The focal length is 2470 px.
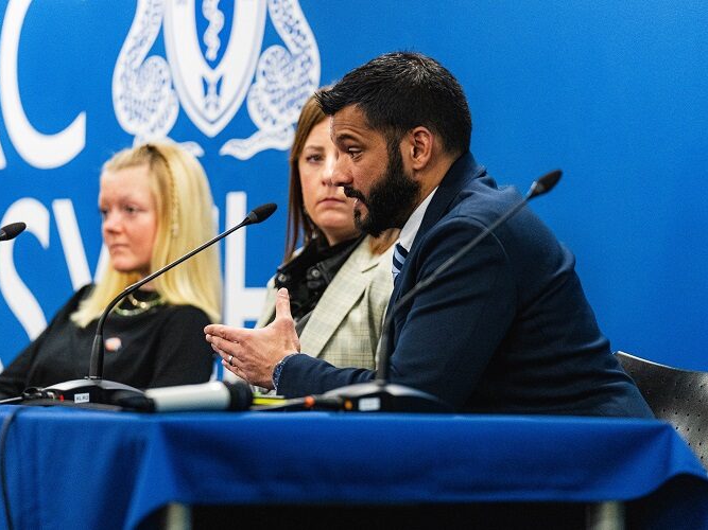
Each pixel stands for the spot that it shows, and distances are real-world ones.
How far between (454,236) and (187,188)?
11.7 feet

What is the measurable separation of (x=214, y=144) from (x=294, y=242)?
4.36 feet

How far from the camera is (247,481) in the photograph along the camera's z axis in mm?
3010

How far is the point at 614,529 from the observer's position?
10.7 ft

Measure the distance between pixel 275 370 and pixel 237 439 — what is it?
4.45ft

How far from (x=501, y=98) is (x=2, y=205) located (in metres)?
3.34

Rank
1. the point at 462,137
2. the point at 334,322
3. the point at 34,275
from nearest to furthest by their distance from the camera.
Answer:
the point at 462,137
the point at 334,322
the point at 34,275

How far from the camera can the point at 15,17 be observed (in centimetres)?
980

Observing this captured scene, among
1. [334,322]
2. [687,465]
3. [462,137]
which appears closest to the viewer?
[687,465]

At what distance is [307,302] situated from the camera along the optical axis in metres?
6.57

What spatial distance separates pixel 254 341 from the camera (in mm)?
4465

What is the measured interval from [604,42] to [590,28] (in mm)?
85

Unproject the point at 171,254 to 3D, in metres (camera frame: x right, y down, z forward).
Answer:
(-0.56, -0.03, 7.60)

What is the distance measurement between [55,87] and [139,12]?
0.61m

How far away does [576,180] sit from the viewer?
20.9 feet

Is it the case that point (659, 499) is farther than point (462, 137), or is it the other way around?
point (462, 137)

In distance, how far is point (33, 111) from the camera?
9.49 m

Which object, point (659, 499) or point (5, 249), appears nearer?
point (659, 499)

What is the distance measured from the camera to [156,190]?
7.77 metres

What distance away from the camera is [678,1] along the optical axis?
6083 millimetres

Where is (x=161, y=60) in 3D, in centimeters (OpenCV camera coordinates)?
(-68, -72, 874)

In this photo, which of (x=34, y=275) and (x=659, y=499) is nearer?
(x=659, y=499)

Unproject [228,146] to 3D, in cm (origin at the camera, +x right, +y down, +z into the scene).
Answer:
(-42, -39, 822)
